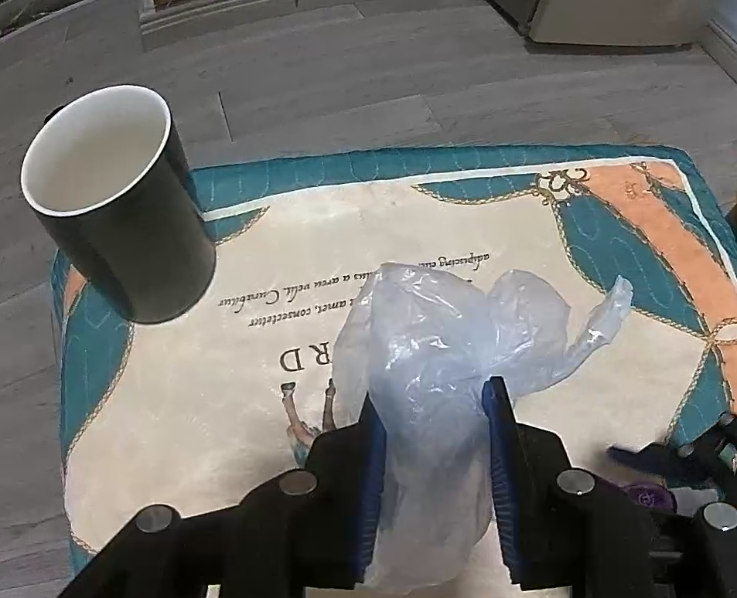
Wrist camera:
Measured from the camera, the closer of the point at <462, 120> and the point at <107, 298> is the point at <107, 298>.
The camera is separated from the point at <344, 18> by 30.8 inches.
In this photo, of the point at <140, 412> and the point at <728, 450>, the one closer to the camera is the point at <728, 450>.
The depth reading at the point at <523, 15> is 29.5 inches.
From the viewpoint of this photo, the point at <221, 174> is 12.3 inches away.
